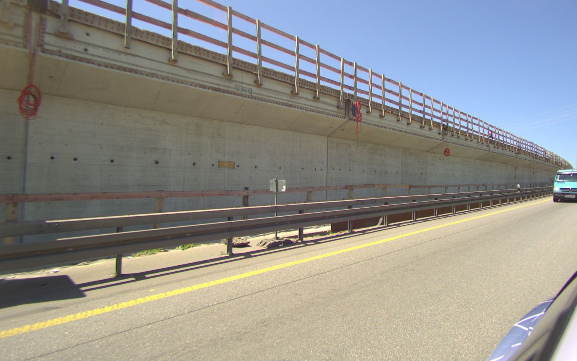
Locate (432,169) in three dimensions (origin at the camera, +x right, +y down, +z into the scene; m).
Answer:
(10.06, -0.47, 20.23)

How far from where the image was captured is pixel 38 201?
18.1 ft

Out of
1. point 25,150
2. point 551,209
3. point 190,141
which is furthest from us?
point 551,209

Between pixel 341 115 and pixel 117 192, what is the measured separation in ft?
28.8

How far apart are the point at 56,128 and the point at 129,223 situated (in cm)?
408

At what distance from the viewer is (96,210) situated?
749 cm

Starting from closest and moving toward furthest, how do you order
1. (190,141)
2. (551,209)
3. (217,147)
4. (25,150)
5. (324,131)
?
(25,150) → (190,141) → (217,147) → (324,131) → (551,209)

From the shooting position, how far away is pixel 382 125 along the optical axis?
1429 centimetres

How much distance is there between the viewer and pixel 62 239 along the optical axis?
23.0 ft

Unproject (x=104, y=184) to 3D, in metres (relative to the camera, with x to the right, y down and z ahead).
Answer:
(-4.59, 0.18, 7.61)

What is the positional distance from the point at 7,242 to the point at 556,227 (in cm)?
1371

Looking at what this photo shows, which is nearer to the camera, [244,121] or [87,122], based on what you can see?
[87,122]

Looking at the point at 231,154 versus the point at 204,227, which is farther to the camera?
the point at 231,154

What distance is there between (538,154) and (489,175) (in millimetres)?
17002

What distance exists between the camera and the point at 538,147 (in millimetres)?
38534

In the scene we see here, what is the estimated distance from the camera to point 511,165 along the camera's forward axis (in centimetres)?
3374

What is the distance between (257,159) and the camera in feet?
35.2

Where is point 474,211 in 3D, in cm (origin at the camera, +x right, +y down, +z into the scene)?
(902, 155, 1414)

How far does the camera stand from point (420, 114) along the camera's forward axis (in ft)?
55.1

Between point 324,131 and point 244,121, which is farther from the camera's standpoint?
point 324,131

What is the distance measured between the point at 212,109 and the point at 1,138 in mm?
4894

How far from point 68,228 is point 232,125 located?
6443 mm

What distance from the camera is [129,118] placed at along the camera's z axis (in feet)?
26.2
